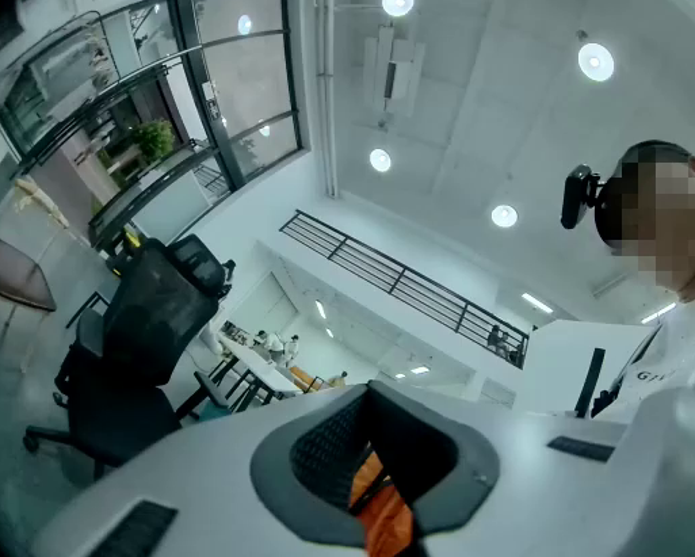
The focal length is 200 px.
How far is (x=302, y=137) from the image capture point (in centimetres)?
436.4

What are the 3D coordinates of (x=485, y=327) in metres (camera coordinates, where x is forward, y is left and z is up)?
(3.831, -3.006, -1.082)

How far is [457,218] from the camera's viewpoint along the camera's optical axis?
4.584 meters

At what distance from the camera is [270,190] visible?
423.1cm

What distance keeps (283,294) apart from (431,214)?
16.747 feet

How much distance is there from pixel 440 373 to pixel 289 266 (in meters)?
4.754

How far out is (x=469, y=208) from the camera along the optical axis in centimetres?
422.4

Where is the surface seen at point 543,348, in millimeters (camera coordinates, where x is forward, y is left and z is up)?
(2699, -3612, -1331)

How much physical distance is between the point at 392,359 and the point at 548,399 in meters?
4.501

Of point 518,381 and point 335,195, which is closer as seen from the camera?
point 518,381

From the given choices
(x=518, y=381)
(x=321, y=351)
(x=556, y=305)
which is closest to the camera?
(x=518, y=381)

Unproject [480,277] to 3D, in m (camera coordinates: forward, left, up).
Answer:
(4.326, -3.178, 0.040)

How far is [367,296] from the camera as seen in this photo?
395.7 centimetres

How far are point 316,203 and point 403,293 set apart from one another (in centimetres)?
333.5

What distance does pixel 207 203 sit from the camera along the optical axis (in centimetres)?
350.1

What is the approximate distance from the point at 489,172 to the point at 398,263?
2.815m

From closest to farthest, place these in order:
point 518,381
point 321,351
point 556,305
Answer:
point 518,381 → point 556,305 → point 321,351

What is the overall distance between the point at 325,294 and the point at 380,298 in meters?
1.786

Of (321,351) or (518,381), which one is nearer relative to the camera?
(518,381)

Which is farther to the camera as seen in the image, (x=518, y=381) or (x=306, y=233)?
(x=306, y=233)

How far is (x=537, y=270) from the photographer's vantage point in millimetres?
3928

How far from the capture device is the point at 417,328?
3.654 meters

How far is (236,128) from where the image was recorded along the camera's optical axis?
10.380ft
